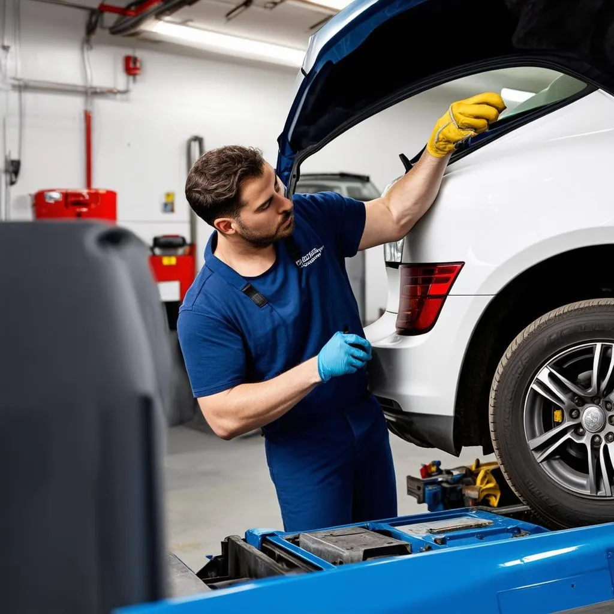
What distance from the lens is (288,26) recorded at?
7.81m

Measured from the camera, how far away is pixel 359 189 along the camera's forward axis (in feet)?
23.8

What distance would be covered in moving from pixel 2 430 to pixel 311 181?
6571mm

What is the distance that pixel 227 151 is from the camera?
2.25 metres

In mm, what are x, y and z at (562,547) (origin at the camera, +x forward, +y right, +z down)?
(1527, 531, 500)

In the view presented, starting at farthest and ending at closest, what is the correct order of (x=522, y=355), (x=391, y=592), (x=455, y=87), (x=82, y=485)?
(x=455, y=87)
(x=522, y=355)
(x=391, y=592)
(x=82, y=485)

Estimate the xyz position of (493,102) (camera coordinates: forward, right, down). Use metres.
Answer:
(2.04, 0.52, -0.57)

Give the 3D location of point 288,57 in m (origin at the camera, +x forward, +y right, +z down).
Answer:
(8.17, -0.21, -2.78)

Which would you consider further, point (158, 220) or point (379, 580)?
point (158, 220)

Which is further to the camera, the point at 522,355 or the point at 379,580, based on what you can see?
the point at 522,355

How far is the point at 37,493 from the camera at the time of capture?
0.68 m

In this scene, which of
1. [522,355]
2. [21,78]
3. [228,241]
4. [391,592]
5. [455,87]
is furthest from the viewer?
[455,87]

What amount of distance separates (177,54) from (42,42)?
1.43 m

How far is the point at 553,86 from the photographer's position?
2.29 m

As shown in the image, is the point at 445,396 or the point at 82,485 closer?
the point at 82,485

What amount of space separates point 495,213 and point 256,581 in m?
1.18

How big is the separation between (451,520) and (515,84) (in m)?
8.56

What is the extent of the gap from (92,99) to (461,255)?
632cm

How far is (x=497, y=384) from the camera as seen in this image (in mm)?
1972

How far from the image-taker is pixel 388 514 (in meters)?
2.53

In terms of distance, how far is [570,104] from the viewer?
1949 millimetres

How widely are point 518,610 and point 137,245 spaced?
1.09 metres

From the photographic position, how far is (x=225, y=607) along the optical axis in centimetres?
109
